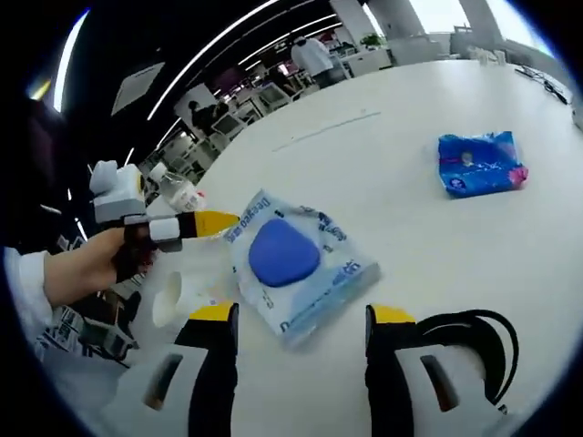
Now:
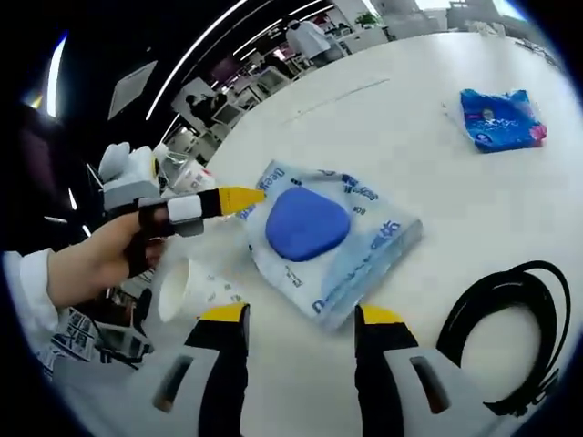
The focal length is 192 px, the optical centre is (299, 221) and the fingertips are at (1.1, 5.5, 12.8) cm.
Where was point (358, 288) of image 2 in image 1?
[317, 316]
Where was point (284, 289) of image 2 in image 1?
[259, 309]
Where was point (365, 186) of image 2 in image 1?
[337, 226]
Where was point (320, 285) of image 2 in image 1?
[288, 309]
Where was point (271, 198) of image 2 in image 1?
[254, 226]
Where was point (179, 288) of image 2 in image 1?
[172, 299]
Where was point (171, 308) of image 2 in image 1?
[165, 316]
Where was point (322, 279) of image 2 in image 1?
[290, 304]
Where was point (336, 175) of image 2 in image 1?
[314, 212]
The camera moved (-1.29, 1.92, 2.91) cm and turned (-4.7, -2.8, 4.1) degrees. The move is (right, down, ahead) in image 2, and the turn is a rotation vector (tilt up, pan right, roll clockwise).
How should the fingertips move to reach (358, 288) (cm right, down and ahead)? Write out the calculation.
Same point in image 1: (317, 316)
Lens distortion: too large to triangulate
Estimated depth ≈ 11.9 cm
Right of the camera ≈ 3.9 cm
Down from the camera ≈ 4.5 cm
Offset = (right, down, depth) - fingertips = (3.9, 4.5, 11.9) - (1.1, 5.5, 12.8) = (2.8, -1.0, -0.9) cm
Would closing now pinch that exact spot? maybe
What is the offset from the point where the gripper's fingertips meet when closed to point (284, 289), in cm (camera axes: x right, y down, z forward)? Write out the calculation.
Same point in image 1: (259, 309)
Lens distortion: small
Corrected for the turn = (259, 309) rotated by (4.7, 2.8, -4.1) degrees = (275, 292)
Shift in x = 275 - 284 = -9 px, too small to triangulate
Estimated depth ≈ 15.6 cm
Right of the camera ≈ -1.3 cm
Down from the camera ≈ 5.8 cm
Offset = (right, down, depth) - fingertips = (-1.3, 5.8, 15.6) - (1.1, 5.5, 12.8) = (-2.4, 0.3, 2.8) cm
Would closing now pinch that exact spot? no
